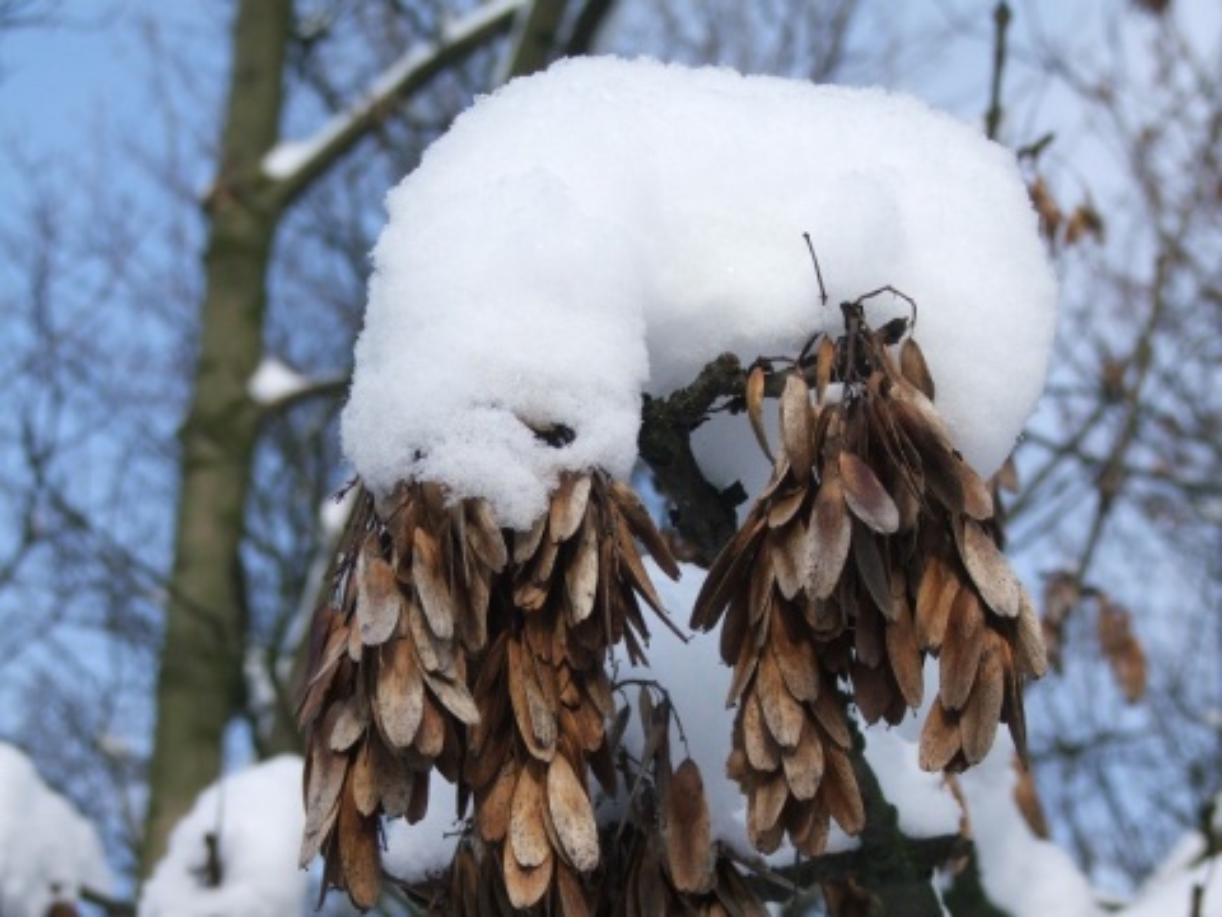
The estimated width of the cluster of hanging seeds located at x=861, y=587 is 8 cm.
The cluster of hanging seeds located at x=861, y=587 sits 58 cm from the camera.
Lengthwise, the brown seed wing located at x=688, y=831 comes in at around 4 cm.
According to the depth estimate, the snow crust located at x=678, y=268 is 66 cm from the camera.
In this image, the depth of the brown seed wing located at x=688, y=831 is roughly 62 cm.
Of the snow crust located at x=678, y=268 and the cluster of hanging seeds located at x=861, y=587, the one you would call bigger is the snow crust.
